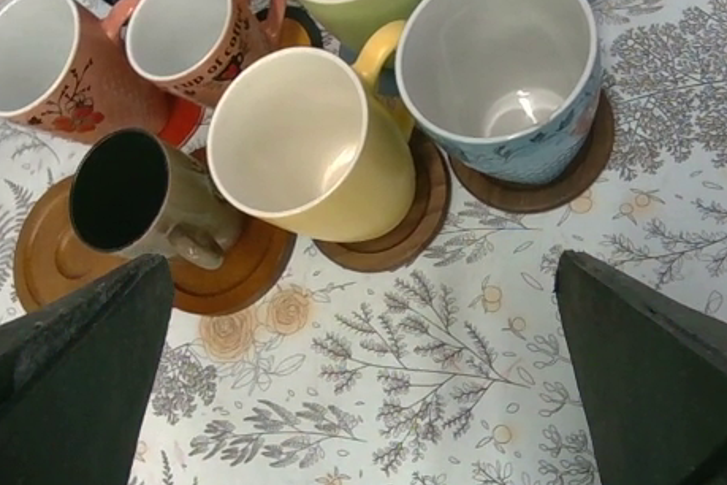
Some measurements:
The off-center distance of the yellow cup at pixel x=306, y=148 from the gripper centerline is 32 mm to the left.
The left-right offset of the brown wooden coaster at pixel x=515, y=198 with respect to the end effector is 80 mm to the right.
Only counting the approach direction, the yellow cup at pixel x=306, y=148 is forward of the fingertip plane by 174 mm.
